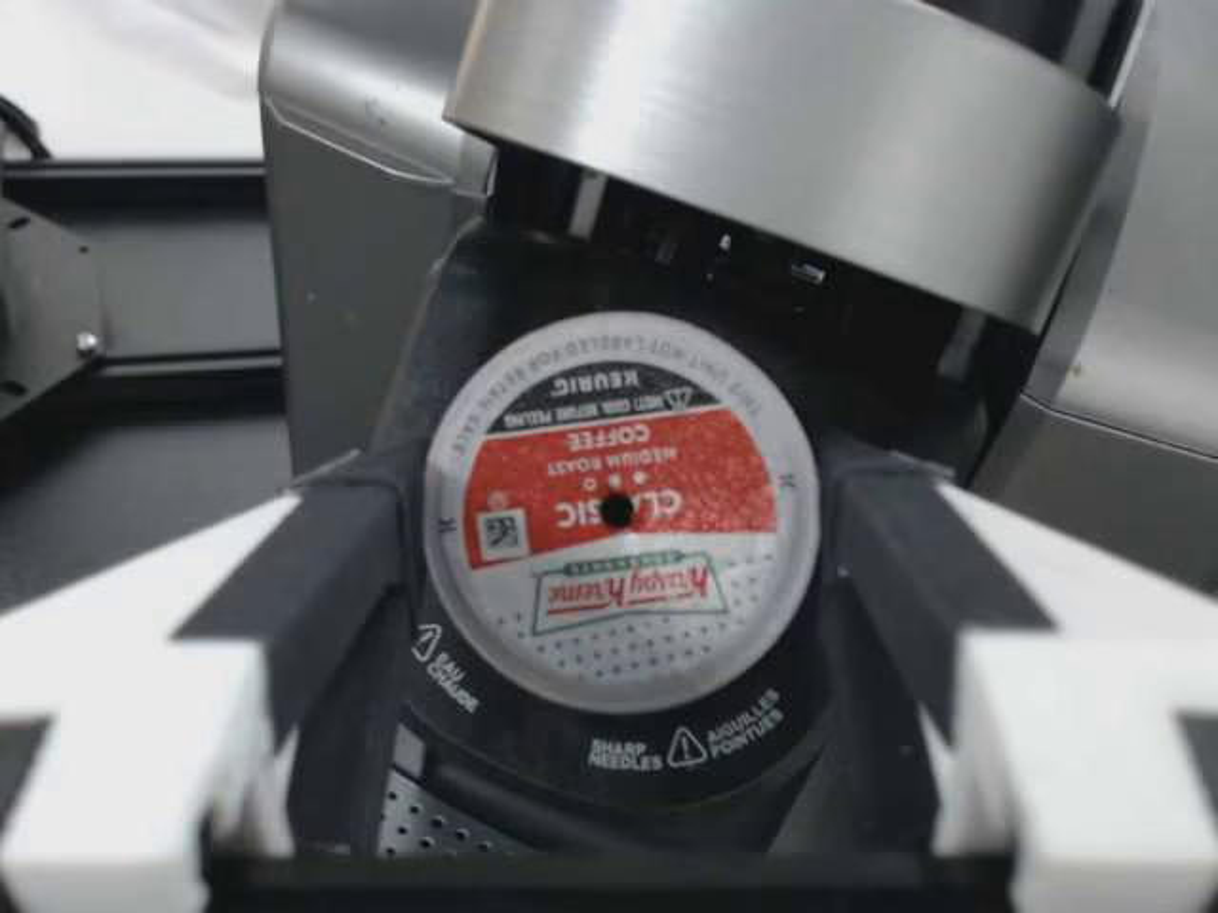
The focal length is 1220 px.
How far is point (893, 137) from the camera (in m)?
0.146
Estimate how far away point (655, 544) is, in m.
0.117
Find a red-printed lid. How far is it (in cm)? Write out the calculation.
Position in the image: (623, 514)
Opposite edges: (621, 312), (621, 712)
Span in pixels = 712 - 312 = 400 px
True span ≈ 3.9 cm
Distance = focal length · true span / span in pixels = 1220 · 3.9 / 400 = 11.9 cm
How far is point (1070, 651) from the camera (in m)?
0.068
